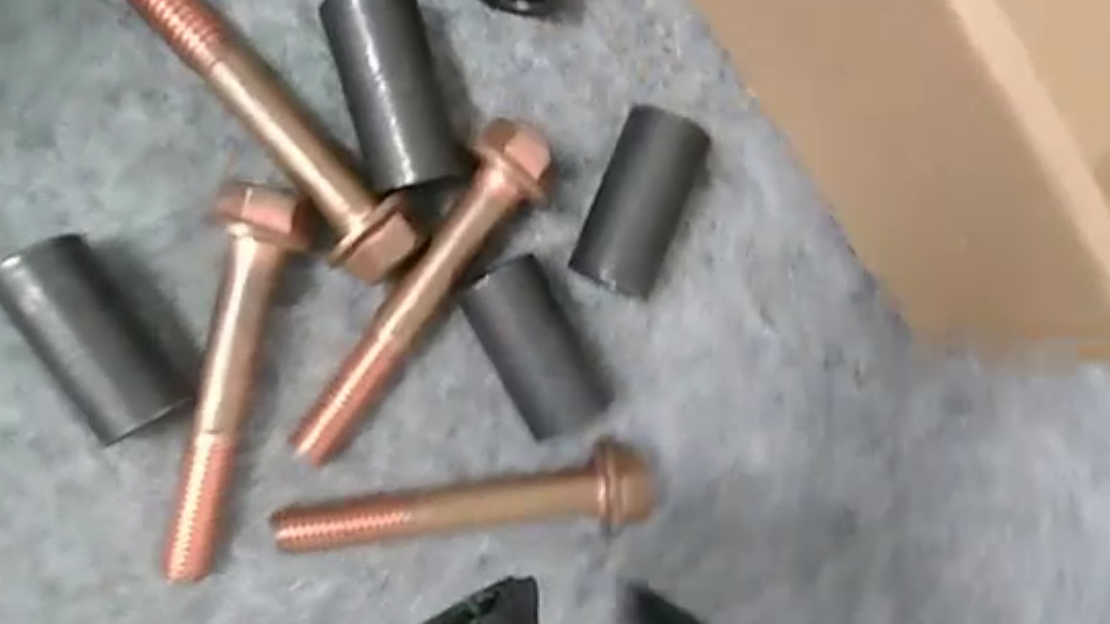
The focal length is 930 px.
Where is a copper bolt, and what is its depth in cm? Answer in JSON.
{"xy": [511, 149], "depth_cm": 17.2}
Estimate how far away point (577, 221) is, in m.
0.193
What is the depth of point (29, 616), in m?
0.176
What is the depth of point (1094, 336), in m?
0.161
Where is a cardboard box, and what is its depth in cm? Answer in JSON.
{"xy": [1016, 118], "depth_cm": 14.0}
